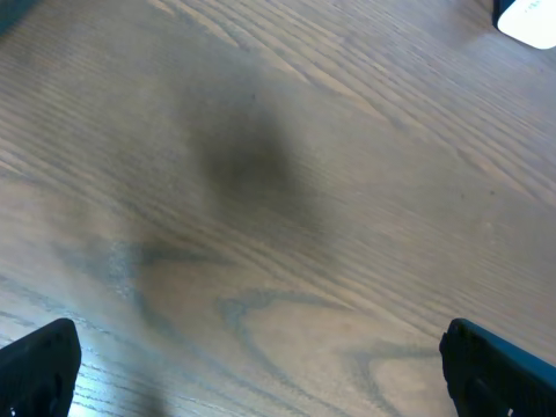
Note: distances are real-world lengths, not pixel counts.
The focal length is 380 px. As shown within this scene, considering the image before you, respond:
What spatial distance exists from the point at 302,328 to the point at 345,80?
22.9cm

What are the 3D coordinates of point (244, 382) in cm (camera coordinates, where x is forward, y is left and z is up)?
(26.7, 2.4, -12.5)

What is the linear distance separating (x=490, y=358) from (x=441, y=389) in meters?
0.28

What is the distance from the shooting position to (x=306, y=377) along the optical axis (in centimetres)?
28.2

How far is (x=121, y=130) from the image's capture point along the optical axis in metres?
0.28

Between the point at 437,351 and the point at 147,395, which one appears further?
the point at 437,351

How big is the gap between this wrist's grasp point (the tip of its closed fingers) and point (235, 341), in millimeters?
189

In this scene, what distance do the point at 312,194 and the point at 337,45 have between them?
0.511ft

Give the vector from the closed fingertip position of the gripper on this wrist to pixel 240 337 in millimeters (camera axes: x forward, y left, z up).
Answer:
(178, 22, -60)

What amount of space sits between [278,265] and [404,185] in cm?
14.6

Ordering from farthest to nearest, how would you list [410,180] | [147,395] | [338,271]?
[410,180] → [338,271] → [147,395]

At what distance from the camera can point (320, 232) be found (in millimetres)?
314

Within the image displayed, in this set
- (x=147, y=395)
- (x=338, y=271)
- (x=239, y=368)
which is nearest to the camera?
(x=147, y=395)

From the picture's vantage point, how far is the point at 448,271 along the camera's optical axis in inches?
13.70

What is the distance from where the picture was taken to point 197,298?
26.9 cm

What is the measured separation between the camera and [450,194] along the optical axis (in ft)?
1.21

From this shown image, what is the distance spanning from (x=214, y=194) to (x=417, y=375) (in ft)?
0.73

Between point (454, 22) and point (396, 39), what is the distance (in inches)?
3.59

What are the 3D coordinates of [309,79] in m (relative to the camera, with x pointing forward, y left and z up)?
(0.347, -0.029, 0.118)

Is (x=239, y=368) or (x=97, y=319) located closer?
(x=97, y=319)

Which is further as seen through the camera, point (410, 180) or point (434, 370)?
point (410, 180)

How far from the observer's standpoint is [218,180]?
295 mm

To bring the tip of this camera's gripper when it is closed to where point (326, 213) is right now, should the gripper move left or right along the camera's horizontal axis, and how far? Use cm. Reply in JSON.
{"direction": "right", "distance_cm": 4.6}

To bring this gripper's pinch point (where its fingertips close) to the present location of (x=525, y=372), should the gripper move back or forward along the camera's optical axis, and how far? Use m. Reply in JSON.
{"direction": "back", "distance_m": 0.025}

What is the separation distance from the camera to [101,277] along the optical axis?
251 millimetres

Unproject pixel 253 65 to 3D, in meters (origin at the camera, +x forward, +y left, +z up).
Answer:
(0.331, 0.022, 0.126)

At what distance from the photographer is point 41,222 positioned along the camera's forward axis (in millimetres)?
246
